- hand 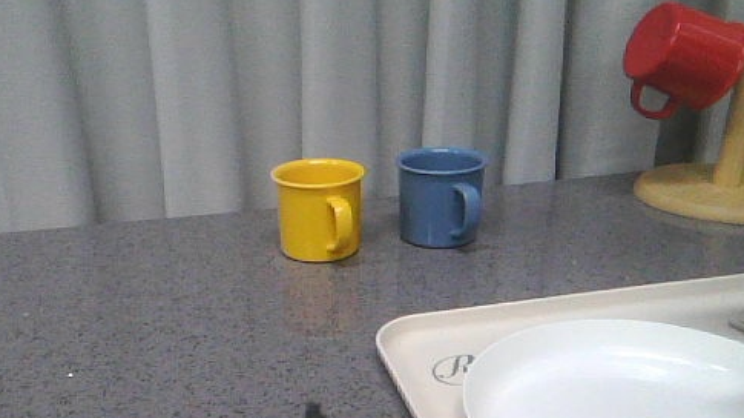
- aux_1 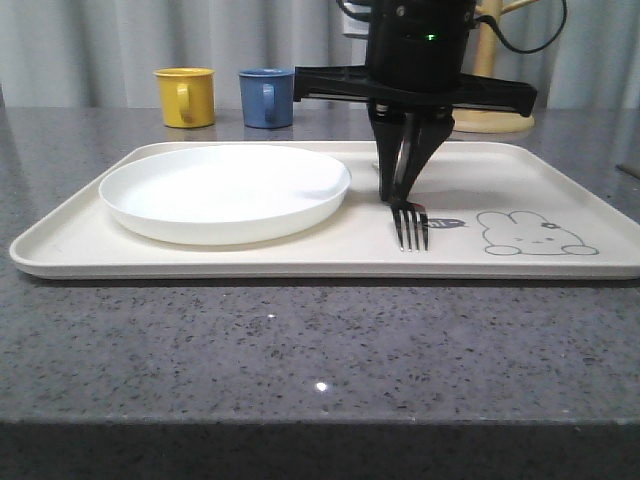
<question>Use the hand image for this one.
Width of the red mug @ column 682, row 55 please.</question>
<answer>around 0.097 m</answer>
